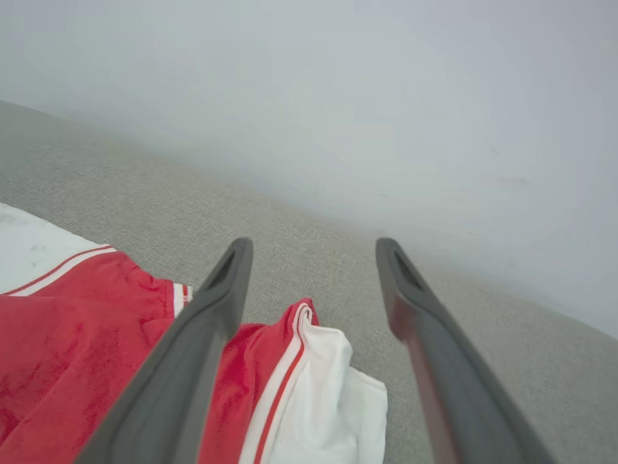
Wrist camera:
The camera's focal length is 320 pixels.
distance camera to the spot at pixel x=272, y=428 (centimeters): 18.3
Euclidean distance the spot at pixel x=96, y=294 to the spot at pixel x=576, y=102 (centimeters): 50.1
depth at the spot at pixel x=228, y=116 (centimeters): 51.5
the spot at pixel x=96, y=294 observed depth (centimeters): 23.3
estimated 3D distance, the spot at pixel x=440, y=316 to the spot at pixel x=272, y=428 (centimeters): 15.2
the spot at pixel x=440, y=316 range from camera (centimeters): 7.6
